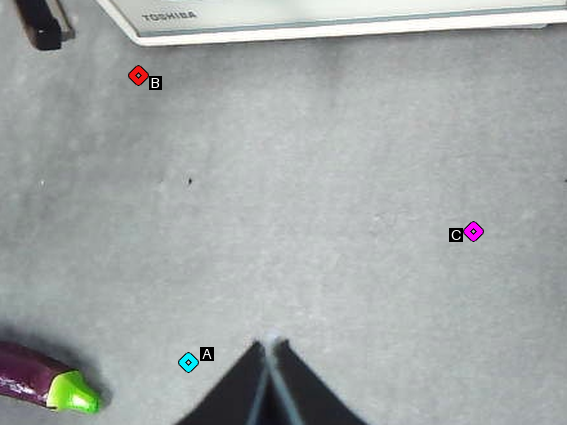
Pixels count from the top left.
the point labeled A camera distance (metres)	0.38
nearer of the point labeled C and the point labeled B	point labeled C
